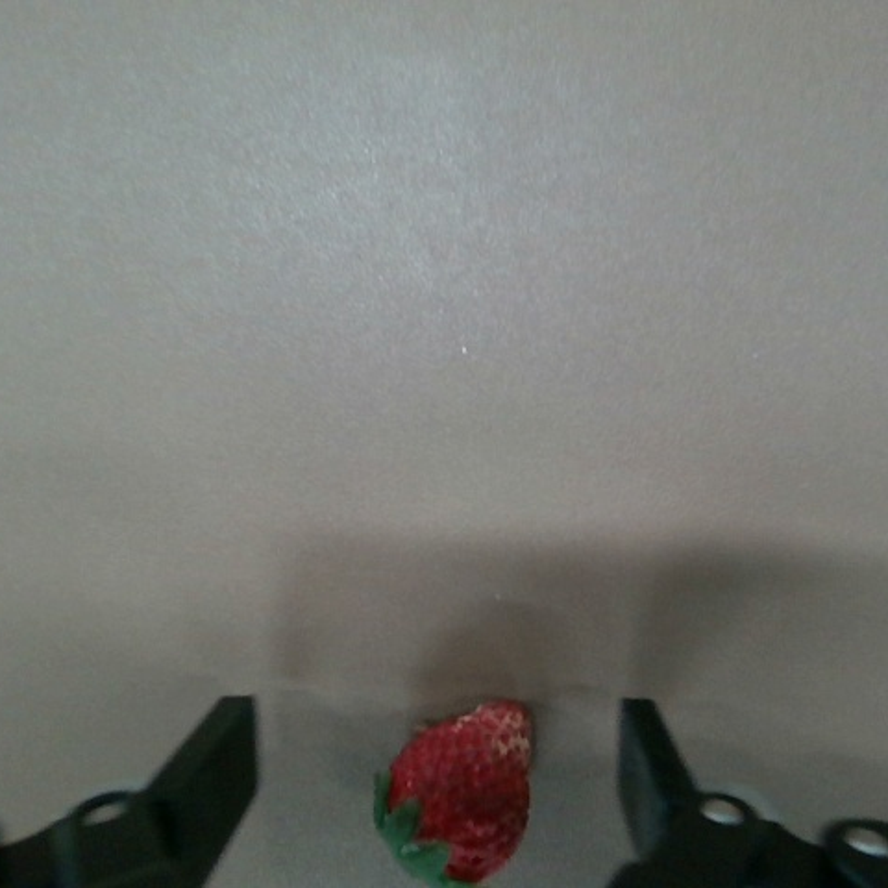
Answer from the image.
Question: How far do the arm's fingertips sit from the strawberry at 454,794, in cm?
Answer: 3.0

